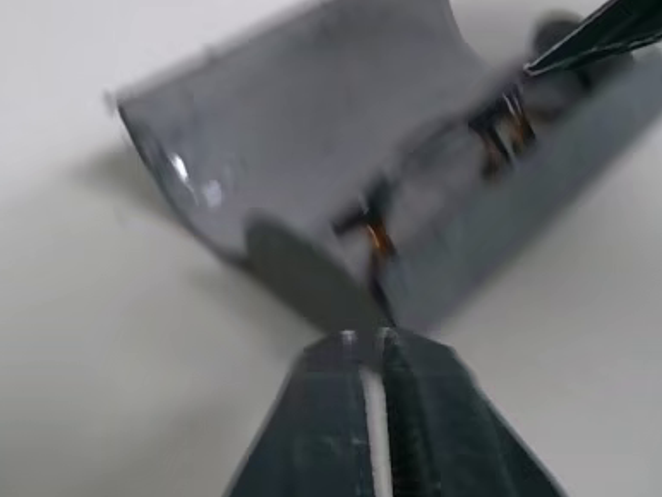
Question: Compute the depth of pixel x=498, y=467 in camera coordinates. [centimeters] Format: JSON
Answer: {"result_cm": 6.5}

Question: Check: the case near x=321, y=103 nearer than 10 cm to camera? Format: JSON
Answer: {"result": false}

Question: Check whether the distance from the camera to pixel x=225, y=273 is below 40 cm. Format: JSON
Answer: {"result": true}

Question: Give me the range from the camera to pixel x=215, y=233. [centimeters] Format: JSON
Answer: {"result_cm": 20.7}

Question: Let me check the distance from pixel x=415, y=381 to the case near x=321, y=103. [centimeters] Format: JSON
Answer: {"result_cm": 18.2}

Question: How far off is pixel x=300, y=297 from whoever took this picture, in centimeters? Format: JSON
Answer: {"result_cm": 18.3}

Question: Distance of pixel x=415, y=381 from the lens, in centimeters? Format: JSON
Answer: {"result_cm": 7.6}

